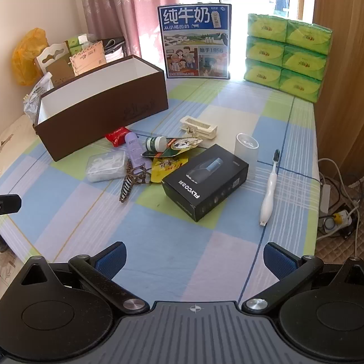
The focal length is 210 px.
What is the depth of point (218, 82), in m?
0.63
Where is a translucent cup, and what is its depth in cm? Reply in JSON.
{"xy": [246, 148], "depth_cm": 34.1}
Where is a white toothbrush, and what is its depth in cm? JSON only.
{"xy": [269, 190], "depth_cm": 33.8}
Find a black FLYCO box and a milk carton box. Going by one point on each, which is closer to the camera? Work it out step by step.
Black FLYCO box: pixel (205, 182), depth ≈ 32.8 cm
Milk carton box: pixel (195, 42), depth ≈ 54.4 cm
Comparison: 32.8 < 54.4
Closer to the camera: black FLYCO box
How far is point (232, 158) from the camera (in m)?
0.36
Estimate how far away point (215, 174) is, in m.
0.34
